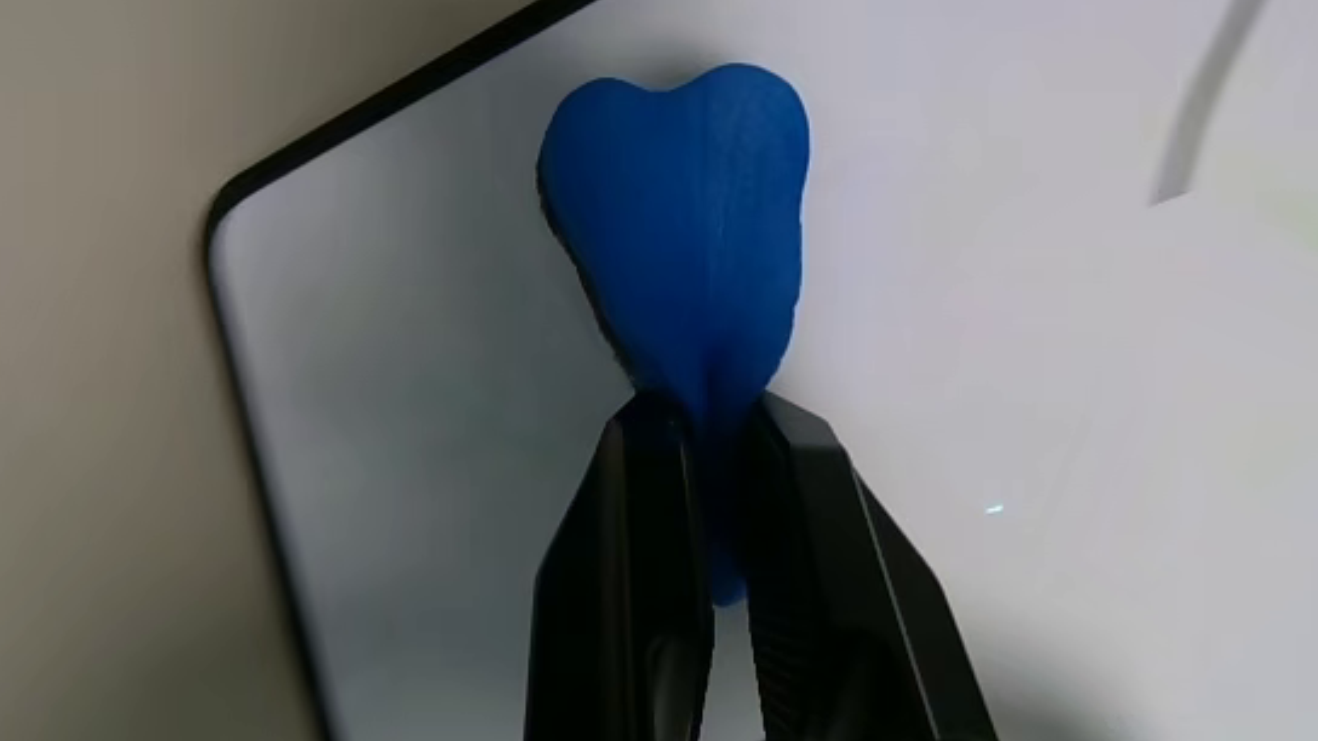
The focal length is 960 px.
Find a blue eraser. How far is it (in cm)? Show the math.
Pixel: (672, 192)
Opposite edges: (577, 266), (800, 266)
Apparent size = 800 − 577 = 223 px
Physical size ≈ 3.2 cm
Distance from the camera = focal length × physical size ÷ apparent size = 960 × 3.2 ÷ 223 = 13.8 cm
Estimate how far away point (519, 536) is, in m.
0.176
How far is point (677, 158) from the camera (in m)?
0.134
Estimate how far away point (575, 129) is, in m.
0.138
